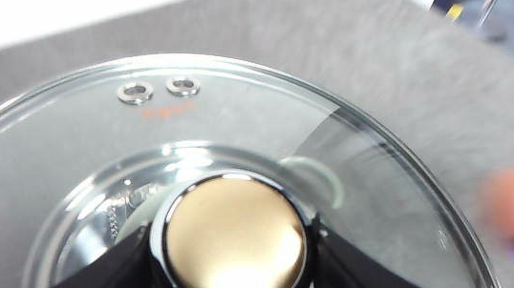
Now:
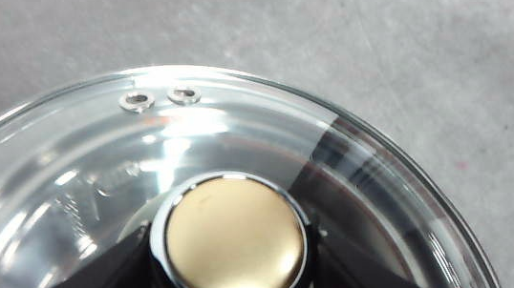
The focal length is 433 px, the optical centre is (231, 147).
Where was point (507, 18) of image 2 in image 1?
[454, 83]
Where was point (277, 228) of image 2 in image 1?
moved
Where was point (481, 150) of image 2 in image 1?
hidden
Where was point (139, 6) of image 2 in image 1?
hidden
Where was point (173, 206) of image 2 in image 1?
moved
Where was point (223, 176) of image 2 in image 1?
moved
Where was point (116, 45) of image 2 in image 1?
hidden
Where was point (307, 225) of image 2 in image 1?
on the gripper
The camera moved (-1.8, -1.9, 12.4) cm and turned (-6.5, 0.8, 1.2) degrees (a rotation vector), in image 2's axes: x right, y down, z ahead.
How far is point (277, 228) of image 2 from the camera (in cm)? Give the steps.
In image 1: it moved, so can't triangulate
Depth by eye: about 11.1 cm
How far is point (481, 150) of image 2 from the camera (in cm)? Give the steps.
In image 1: hidden, so can't triangulate
Depth by eye: about 44.8 cm
